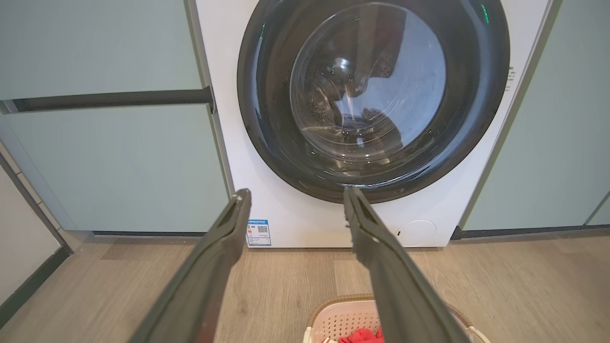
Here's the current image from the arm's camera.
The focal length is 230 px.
Which of pixel (140, 128) and pixel (158, 26) is the camera farther from?
pixel (140, 128)
Distance between pixel (364, 310) and pixel (305, 99) please
[inches] A rough figure will do. Spell it out.
seventeen inches
Has pixel (367, 176) got more than 50 inches of space between it and the camera? (Y/N)
N
Are the camera and pixel (247, 142) separated by more than 8 inches? (Y/N)
Y
Range to pixel (305, 99) (inches)? A rough figure will do. Spell it out.
nineteen inches
Report the depth value at pixel (364, 310). [inches] A rough figure will do. Spell it out.
eighteen inches
For this image, determine the depth of pixel (530, 95). [inches] A rough figure will do. Spell it out.
nineteen inches
